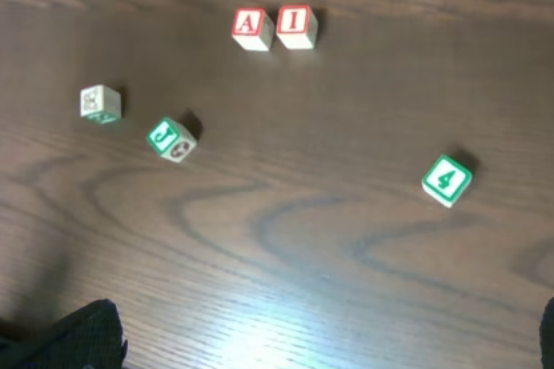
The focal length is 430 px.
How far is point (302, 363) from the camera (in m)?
0.376
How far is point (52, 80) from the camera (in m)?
0.518
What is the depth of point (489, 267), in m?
0.352
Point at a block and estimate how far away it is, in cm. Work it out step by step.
Position in the image: (449, 177)
Edge pixels: (433, 198), (459, 163)
Apparent size = √((459 − 433)² + (198 − 163)²) = 44 px
Physical size ≈ 3.4 cm
Depth = focal length × physical size / apparent size = 430 × 3.4 / 44 = 33.2 cm
